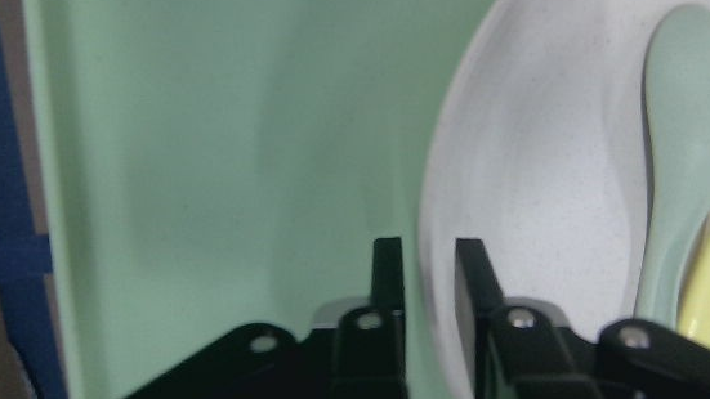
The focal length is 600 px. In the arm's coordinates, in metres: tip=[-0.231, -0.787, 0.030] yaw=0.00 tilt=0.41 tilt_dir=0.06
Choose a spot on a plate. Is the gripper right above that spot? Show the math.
Plate: pixel (536, 167)
Where the gripper would land: (428, 277)
Gap right in the picture ~ 0.039 m
Gap up in the picture ~ 0.024 m
Picture right, in the arm's axes = (cos(yaw), sin(yaw)) = (cos(0.00), sin(0.00)) = (1.000, 0.000)
Picture up, in the arm's axes = (-sin(yaw), cos(yaw)) = (0.000, 1.000)
Move = gap right * picture right + gap up * picture up = 0.039 * (1.000, 0.000) + 0.024 * (0.000, 1.000) = (0.039, 0.024) m
Target = tip + move = (-0.231, -0.787) + (0.039, 0.024) = (-0.192, -0.763) m
Distance to move = sqrt(0.039**2 + 0.024**2) = 0.046 m
Lined up (within 0.02 m)? 0.046 >= 0.02, so no
